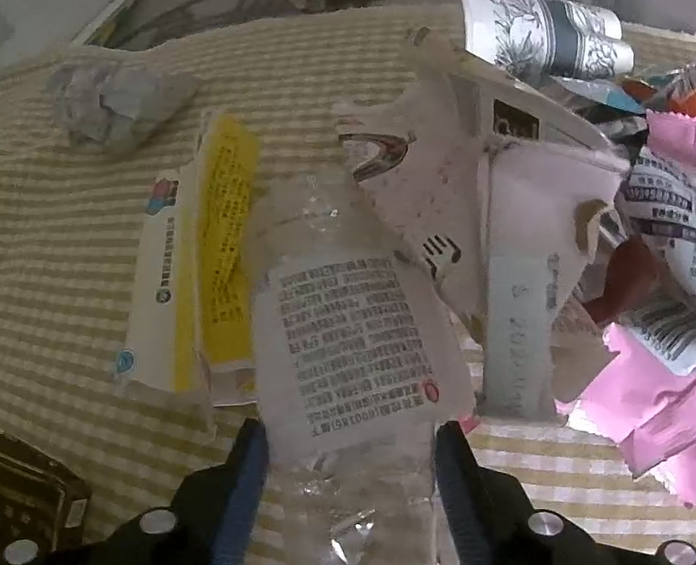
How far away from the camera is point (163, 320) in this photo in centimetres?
16.1

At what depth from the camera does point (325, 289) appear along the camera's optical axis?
0.397 feet

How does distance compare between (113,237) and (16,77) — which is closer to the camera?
(113,237)

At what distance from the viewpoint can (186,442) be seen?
17.0 centimetres

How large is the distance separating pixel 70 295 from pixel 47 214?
3.02 inches

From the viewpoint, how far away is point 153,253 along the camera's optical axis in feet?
0.602

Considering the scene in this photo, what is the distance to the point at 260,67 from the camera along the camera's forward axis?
10.78 inches

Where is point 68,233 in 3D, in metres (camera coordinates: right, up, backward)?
(-0.166, 0.032, -0.245)

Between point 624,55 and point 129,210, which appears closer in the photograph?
point 624,55

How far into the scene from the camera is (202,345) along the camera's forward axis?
0.505 feet

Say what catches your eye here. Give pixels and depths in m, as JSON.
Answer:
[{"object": "crushed plastic bottle", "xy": [355, 413], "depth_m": 0.107}]

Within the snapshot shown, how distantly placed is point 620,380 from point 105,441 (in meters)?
0.195

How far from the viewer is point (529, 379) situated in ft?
0.296

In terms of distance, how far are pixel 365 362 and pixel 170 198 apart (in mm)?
136

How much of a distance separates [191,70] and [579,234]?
295 mm

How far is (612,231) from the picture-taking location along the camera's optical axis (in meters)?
0.103

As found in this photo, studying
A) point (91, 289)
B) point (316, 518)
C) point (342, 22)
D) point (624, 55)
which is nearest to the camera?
point (316, 518)

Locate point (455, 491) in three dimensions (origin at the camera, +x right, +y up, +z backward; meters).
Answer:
(0.023, -0.044, -0.090)
